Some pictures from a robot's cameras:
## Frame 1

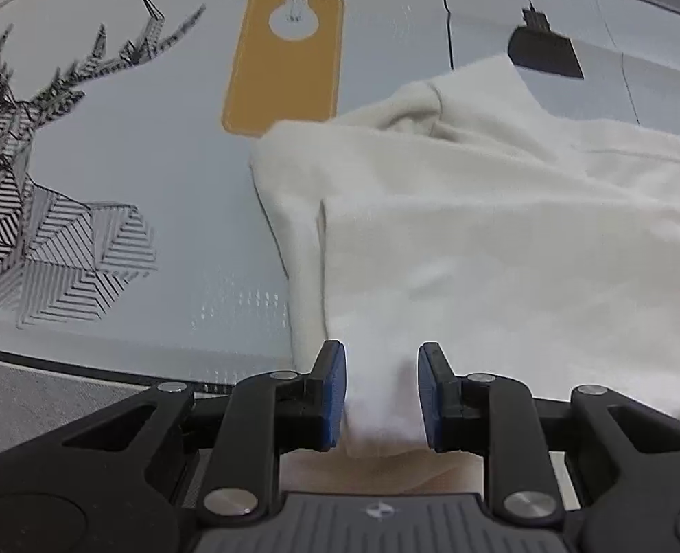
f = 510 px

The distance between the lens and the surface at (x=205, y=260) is 232 millimeters.
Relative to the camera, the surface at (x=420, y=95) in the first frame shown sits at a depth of 240 millimeters.
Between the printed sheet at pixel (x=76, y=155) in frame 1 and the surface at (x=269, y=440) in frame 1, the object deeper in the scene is the printed sheet at pixel (x=76, y=155) in frame 1.
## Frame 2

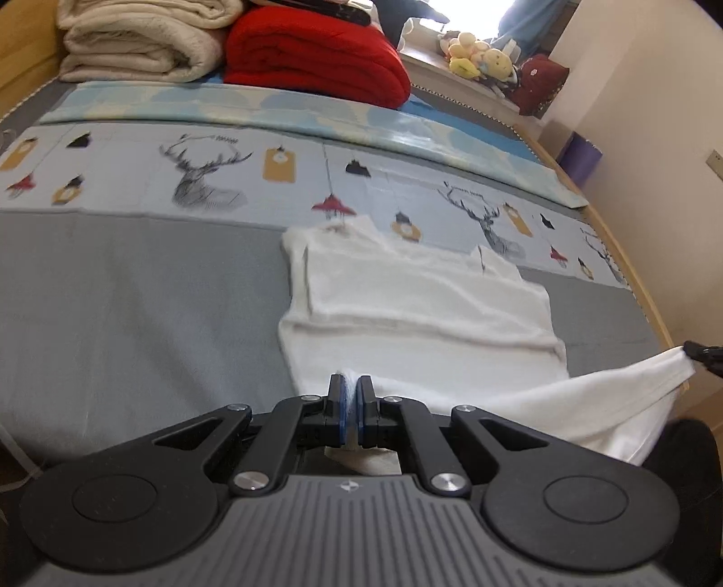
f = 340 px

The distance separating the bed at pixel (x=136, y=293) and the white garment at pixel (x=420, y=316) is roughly 367 millimeters.
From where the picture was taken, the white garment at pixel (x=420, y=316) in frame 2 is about 439 millimeters away.
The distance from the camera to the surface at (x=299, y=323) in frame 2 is 396 millimeters.
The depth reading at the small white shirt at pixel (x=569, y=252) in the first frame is 237 millimeters.
